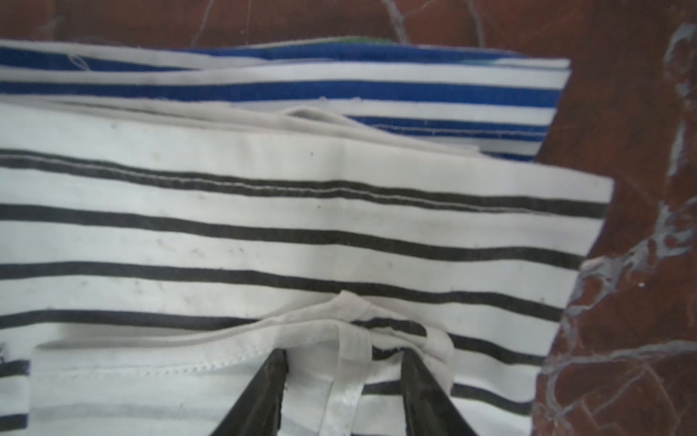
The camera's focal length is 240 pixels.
The spot at pixel x=281, y=213 has a depth from the camera of 0.078 metres.
The z-distance from the camera to the blue-striped garment at x=339, y=91 is 0.077 metres.
In this image, the depth of the small white satin label at x=341, y=412 is roughly 0.086 metres.
Along the camera's viewing axis, the spot at pixel x=142, y=390 is 0.086 metres out.
In camera coordinates, the spot at pixel x=486, y=360 has a depth of 0.088 metres.
The distance from the camera to the spot at pixel x=369, y=109 is 0.077 metres.
The distance between the lens and the spot at pixel x=225, y=59 is 0.079 metres.
